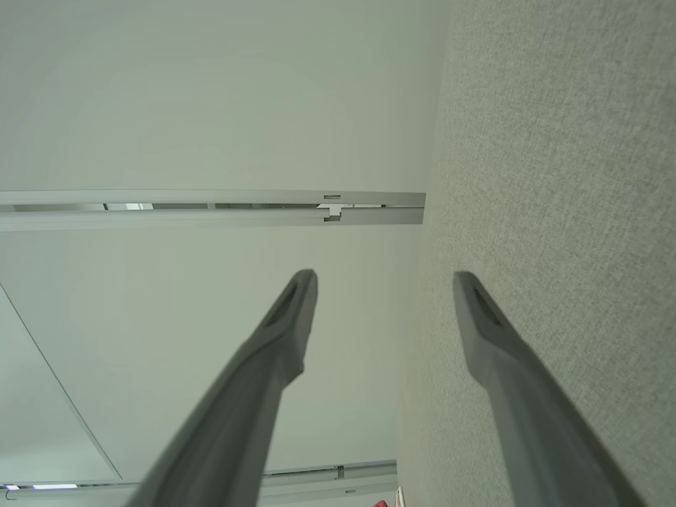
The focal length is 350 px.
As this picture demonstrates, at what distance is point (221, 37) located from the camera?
1.990ft

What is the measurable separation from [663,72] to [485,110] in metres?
0.140

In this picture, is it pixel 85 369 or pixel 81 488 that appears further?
pixel 81 488

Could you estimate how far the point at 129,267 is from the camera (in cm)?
83.0

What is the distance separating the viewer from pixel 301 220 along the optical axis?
77.7cm

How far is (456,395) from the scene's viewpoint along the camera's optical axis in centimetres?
29.7

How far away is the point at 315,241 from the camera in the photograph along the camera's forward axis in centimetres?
80.3

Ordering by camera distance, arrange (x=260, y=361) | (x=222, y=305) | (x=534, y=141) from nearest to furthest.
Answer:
(x=260, y=361) → (x=534, y=141) → (x=222, y=305)

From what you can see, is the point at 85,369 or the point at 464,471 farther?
the point at 85,369

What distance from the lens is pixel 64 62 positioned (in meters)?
0.631

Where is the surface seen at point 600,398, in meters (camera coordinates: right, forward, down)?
(0.113, 0.138, 0.063)

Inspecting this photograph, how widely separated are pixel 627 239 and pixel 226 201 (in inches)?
28.75

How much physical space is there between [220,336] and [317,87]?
652mm

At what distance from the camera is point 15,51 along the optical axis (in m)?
0.622

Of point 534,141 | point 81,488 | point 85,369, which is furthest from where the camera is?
point 81,488

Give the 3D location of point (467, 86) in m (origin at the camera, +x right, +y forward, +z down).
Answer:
(0.105, 0.270, -0.135)

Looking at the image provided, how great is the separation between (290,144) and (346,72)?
6.71 inches

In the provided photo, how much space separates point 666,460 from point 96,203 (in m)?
0.909

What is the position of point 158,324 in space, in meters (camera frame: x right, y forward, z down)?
(-0.443, 0.910, 0.177)

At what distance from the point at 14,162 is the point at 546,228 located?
936 millimetres

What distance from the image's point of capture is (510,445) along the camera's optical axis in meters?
0.066

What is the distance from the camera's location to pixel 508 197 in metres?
0.208

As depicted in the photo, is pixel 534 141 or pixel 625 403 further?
pixel 534 141
